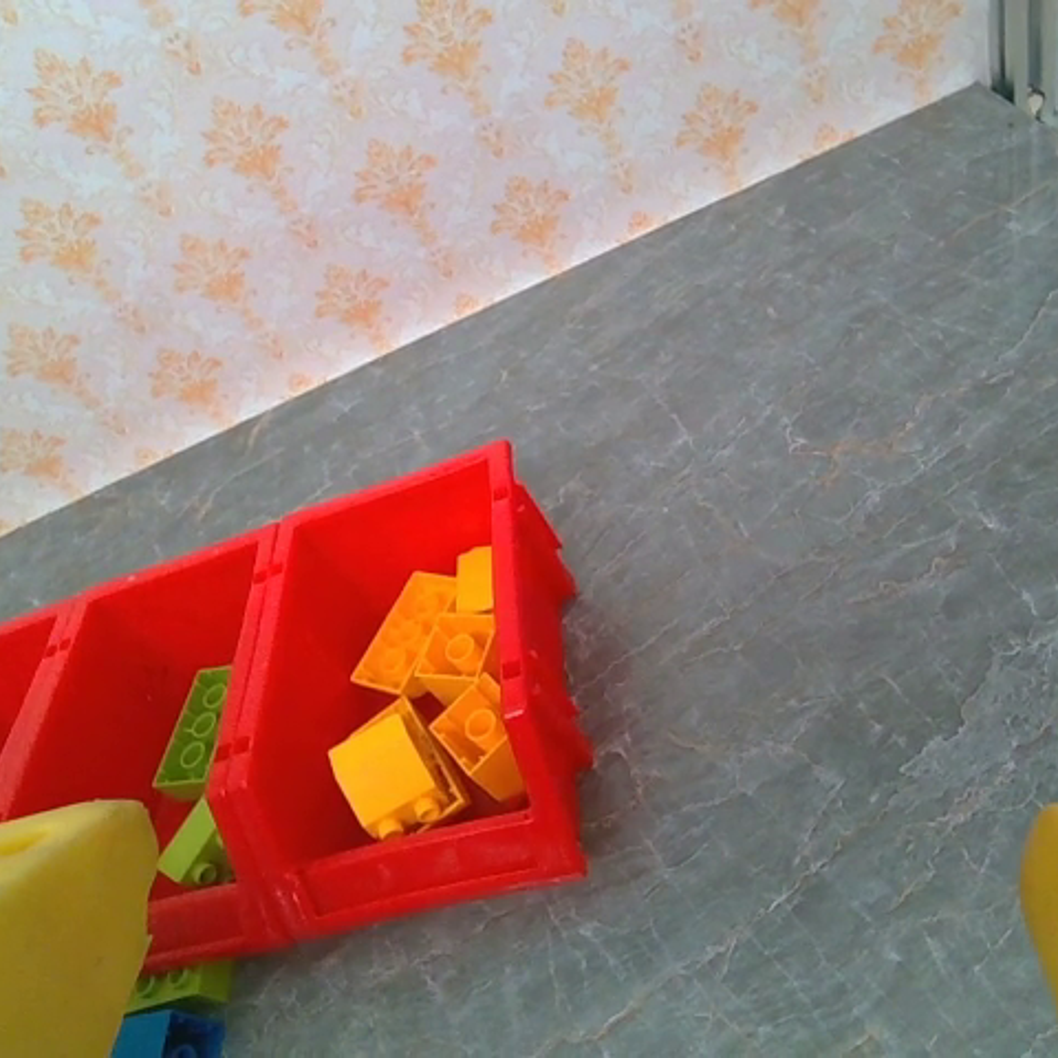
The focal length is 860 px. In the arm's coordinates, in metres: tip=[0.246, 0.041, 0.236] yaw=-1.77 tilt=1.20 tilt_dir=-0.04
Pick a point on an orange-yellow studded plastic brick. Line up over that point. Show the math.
Orange-yellow studded plastic brick: pixel (400, 787)
Going straight down, the gripper lands: below the picture
Gap right in the picture ≈ -0.153 m
Gap up in the picture ≈ 0.105 m
Picture right, in the arm's axes = (cos(yaw), sin(yaw)) = (cos(-1.77), sin(-1.77)) = (-0.198, -0.980)
Picture up, in the arm's axes = (-sin(yaw), cos(yaw)) = (0.980, -0.198)
Move = gap right * picture right + gap up * picture up = -0.153 * (-0.198, -0.980) + 0.105 * (0.980, -0.198) = (0.133, 0.129) m
Goal = tip + move = (0.246, 0.041) + (0.133, 0.129) = (0.379, 0.170) m
Length of the move = sqrt(0.133^2 + 0.129^2) = 0.185 m
Lined up to begin with (within 0.02 m)? 0.185 >= 0.02, so no
